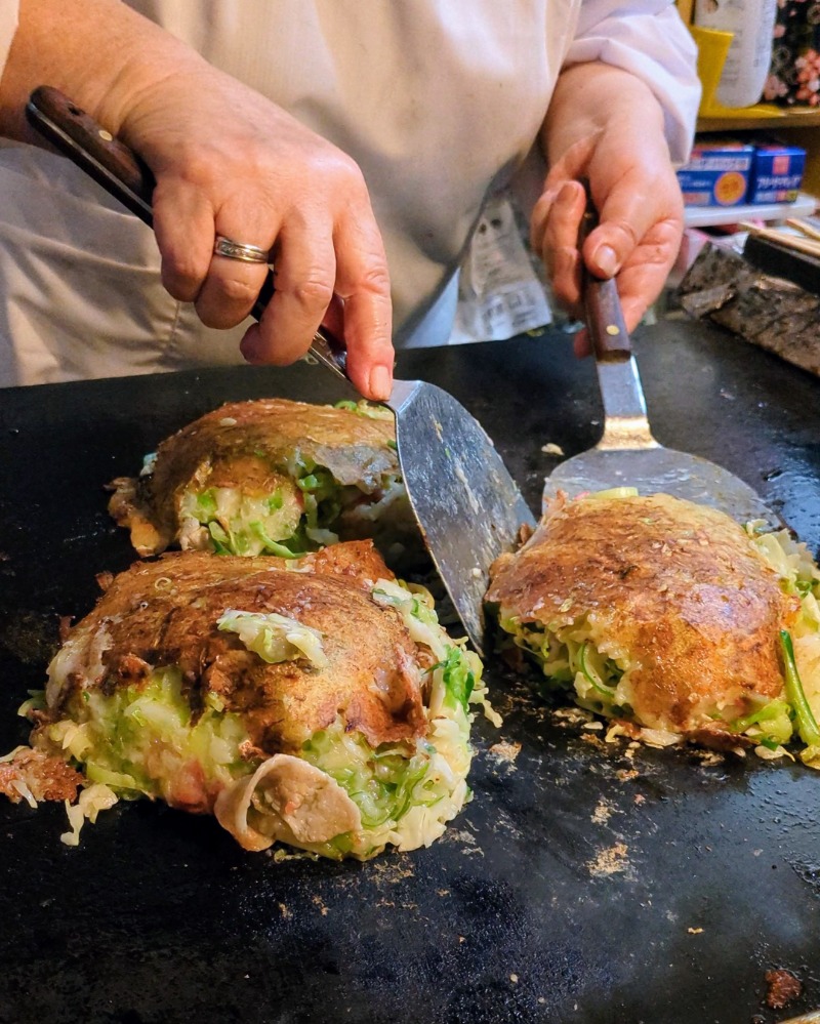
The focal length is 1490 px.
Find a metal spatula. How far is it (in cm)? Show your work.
Pixel: (420, 410)
Opposite edges: (43, 86), (506, 549)
Size in the image = √((506 - 43)² + (549 - 86)²) = 655 px
Real size ≈ 23.0 cm
Distance from the camera = focal length · real size / size in the image = 1490 · 23.0 / 655 = 52.3 cm
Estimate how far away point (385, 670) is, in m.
0.460
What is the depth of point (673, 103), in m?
0.767
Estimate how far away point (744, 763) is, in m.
0.476
